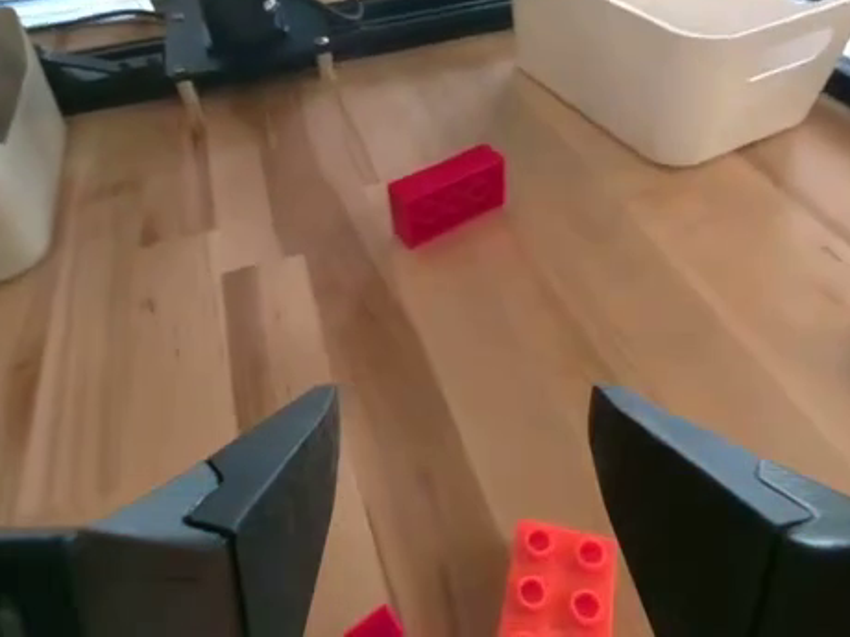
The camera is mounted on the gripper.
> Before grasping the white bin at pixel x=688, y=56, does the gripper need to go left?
No.
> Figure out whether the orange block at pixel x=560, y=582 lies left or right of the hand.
Easy: right.
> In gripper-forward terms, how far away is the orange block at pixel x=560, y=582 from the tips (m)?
Close to 0.044 m.
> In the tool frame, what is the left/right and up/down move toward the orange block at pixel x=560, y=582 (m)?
Shift 0.033 m to the right and 0.086 m down.
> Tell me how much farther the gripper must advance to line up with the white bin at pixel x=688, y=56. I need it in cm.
About 23.2 cm, forward only.
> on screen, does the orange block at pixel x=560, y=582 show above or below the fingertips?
In the picture, the orange block at pixel x=560, y=582 is below the fingertips.
